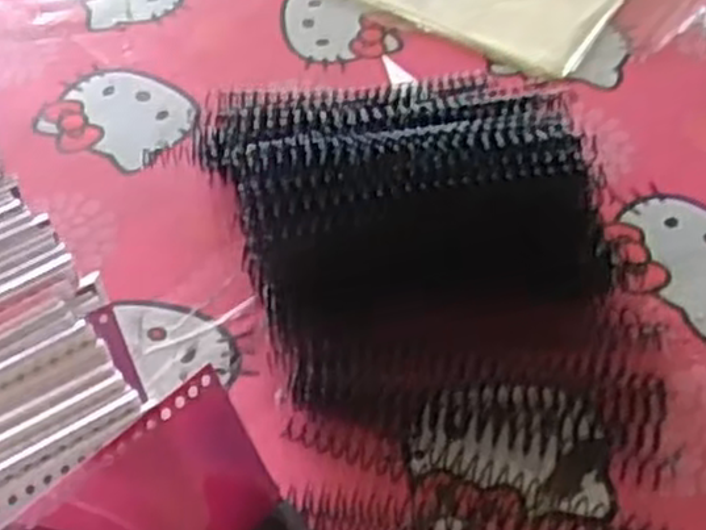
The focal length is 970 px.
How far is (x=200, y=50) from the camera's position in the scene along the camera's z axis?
0.563 meters

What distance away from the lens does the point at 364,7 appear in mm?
601

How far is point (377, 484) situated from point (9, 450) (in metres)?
0.145

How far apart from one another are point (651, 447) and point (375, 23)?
30.5 centimetres

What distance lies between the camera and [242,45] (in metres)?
0.569

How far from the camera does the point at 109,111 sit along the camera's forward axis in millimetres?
525

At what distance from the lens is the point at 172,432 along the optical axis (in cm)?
34.0

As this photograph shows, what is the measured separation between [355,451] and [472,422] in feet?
0.166

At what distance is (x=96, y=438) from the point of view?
329mm

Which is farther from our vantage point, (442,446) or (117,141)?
(117,141)

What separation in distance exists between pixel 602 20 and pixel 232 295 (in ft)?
0.987

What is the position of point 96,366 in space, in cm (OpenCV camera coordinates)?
(-9.3, 3.7, 34.6)

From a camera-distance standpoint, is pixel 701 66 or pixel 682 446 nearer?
pixel 682 446

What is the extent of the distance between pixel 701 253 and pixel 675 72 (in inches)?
5.39

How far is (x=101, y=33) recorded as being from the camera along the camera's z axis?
1.864 ft

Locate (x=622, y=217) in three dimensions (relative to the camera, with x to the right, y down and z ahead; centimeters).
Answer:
(13.5, -2.4, 50.1)

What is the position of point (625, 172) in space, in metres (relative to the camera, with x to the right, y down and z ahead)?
(0.141, -0.048, 0.518)

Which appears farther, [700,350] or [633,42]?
[633,42]

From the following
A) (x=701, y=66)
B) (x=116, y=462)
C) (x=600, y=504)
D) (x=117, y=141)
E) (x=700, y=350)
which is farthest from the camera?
(x=701, y=66)

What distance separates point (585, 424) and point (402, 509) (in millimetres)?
86

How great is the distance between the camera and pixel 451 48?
1.898ft

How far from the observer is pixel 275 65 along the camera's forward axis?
1.830ft

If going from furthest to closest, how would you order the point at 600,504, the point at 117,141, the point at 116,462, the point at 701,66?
the point at 701,66
the point at 117,141
the point at 600,504
the point at 116,462
